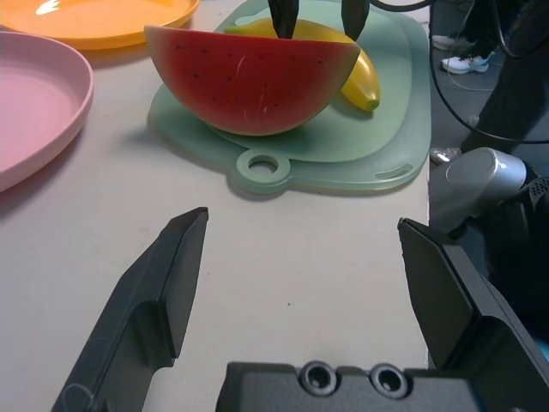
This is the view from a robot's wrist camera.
farther object (pixel (277, 154) | pixel (417, 87)) = pixel (417, 87)
pixel (509, 246) or pixel (258, 227) farther away = pixel (509, 246)
pixel (107, 384) camera depth (cm) = 6.3
depth of pixel (218, 118) (cm) = 22.8
depth to pixel (136, 48) (cm) = 33.2
